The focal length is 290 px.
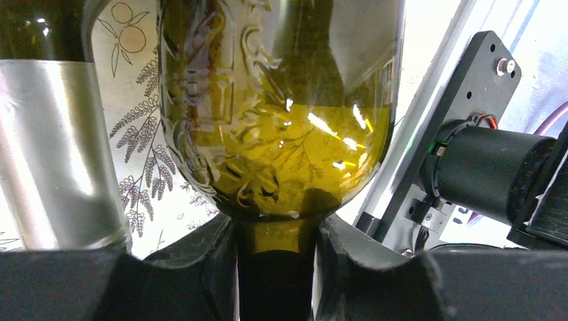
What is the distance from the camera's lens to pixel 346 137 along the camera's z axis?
8.1 cm

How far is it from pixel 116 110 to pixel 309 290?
0.116 meters

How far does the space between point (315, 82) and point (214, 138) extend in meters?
0.030

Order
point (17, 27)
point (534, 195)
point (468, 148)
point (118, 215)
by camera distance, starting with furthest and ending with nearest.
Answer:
point (468, 148), point (534, 195), point (118, 215), point (17, 27)

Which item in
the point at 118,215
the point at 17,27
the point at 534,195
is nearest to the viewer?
the point at 17,27

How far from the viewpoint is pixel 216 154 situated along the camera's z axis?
0.078 metres

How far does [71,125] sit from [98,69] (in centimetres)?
6.3

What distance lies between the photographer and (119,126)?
0.135 m

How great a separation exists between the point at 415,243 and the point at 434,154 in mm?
79

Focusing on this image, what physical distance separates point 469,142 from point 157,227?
8.38 inches

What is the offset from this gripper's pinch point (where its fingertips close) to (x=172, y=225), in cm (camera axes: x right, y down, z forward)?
(-6.0, 1.6, 0.9)

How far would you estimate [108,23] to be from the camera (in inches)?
4.85

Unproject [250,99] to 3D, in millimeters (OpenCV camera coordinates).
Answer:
(-9, -16, 72)

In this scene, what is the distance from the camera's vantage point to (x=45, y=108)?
73mm

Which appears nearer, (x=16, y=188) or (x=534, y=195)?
(x=16, y=188)

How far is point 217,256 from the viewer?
0.068 metres

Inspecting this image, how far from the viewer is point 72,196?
3.18 inches

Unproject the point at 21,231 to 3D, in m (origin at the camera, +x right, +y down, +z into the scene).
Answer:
(-0.072, 0.018, 0.077)

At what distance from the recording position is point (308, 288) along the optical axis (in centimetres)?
10.5

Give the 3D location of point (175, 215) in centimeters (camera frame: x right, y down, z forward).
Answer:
(-6.0, 2.9, 15.8)

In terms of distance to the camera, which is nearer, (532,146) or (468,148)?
(532,146)

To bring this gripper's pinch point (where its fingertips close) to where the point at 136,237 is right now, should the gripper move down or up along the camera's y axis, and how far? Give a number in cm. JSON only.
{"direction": "down", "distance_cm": 2.0}

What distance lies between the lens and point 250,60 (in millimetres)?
70

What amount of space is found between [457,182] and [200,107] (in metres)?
0.198

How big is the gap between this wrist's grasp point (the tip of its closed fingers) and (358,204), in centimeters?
9.0

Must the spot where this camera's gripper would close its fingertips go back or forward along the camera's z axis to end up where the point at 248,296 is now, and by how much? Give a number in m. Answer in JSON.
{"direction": "back", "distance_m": 0.050}

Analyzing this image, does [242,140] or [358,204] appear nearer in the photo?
[242,140]
